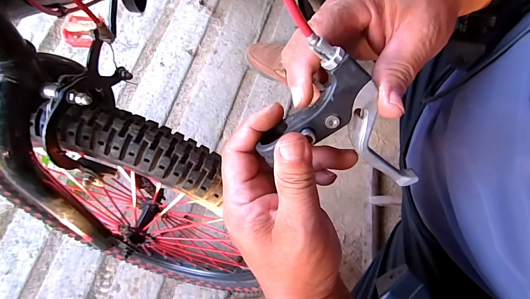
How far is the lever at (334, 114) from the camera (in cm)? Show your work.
Edge pixels: (284, 117), (418, 181)
Physical size ≈ 9.8 cm
Apparent size = sqrt((418 - 284)^2 + (181 - 117)^2) = 148 px
Focal length ≈ 310 px
Depth = focal length * physical size / apparent size = 310 * 9.8 / 148 = 20.5 cm
